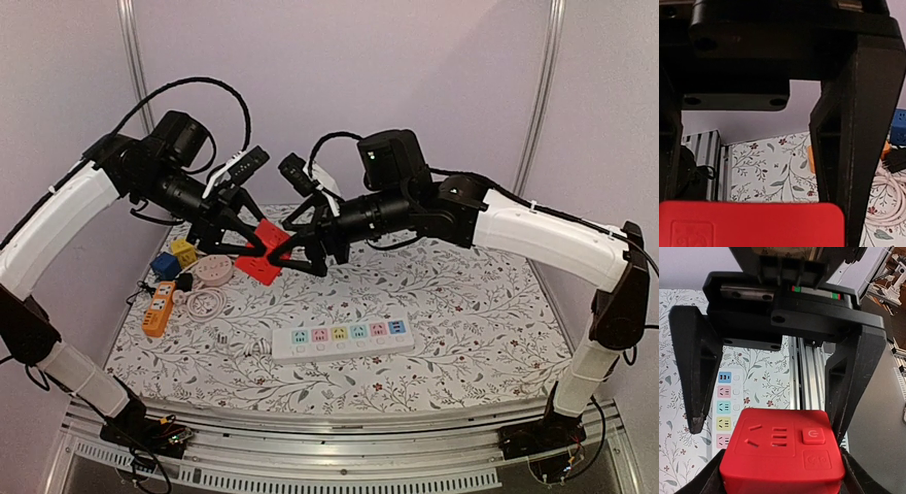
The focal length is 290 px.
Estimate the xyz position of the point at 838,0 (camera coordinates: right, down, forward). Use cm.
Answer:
(2.0, -4.3, 9.6)

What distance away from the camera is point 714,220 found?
8.0 centimetres

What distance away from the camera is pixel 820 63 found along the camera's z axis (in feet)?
0.37

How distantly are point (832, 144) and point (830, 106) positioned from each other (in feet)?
0.06

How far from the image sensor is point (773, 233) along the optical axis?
0.263 feet

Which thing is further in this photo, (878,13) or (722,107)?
(722,107)

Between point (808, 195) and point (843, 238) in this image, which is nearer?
point (843, 238)

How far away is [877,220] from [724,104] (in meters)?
0.40

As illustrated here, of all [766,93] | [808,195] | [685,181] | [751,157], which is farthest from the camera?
[751,157]

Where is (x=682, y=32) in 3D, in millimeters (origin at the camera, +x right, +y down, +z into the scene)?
(-35, -32, 96)

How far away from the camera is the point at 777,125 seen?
0.70m

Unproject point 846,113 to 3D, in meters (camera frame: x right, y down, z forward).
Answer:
(0.020, -0.003, 0.091)

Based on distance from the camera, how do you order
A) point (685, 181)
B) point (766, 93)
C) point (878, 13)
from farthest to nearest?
point (685, 181)
point (766, 93)
point (878, 13)

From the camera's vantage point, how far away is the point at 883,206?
0.47 meters

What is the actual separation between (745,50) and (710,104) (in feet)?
0.16

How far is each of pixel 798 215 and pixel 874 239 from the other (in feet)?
1.32

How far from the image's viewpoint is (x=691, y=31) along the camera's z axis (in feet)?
0.28

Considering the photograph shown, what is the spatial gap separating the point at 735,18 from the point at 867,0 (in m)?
0.05

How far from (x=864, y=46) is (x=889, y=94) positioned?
0.055ft

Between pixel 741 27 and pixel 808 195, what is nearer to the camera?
pixel 741 27

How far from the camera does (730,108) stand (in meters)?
0.14

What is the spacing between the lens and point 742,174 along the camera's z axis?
0.58m

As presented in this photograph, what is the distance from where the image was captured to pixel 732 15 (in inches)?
3.25
